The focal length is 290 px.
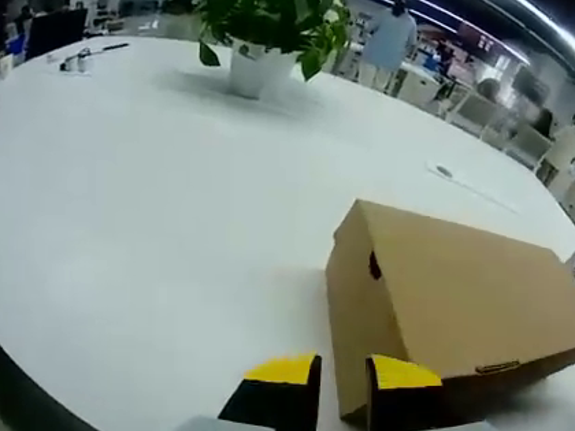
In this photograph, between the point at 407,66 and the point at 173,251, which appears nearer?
the point at 173,251

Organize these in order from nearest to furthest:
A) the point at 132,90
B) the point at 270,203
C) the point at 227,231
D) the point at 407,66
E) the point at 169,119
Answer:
the point at 227,231, the point at 270,203, the point at 169,119, the point at 132,90, the point at 407,66

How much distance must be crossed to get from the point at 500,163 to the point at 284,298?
0.99 m

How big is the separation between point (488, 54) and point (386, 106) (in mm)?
2627

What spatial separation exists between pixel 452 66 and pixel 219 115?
10.416ft

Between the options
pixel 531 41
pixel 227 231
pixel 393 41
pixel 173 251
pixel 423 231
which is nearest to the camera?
pixel 423 231

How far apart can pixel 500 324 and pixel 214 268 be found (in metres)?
0.24

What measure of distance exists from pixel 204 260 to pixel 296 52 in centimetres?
48.4

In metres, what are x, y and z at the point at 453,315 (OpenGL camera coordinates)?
(0.092, -0.058, -0.137)

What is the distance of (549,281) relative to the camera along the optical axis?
178 mm

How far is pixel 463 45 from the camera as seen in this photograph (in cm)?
226.3

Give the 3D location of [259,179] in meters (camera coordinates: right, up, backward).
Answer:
(-0.038, 0.047, -0.382)

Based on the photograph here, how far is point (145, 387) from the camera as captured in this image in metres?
0.17

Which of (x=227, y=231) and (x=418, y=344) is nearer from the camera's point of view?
(x=418, y=344)

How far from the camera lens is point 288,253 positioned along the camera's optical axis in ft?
0.97

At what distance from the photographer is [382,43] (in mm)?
2252

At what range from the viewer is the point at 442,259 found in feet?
0.58

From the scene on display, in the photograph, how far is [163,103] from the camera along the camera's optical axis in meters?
0.51

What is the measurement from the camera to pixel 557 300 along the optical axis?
15.9 centimetres

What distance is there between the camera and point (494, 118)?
2091 millimetres

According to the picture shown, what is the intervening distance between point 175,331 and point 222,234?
11.7cm

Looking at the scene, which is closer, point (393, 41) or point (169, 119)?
point (169, 119)

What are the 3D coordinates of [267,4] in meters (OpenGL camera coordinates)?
(-0.059, 0.397, -0.443)
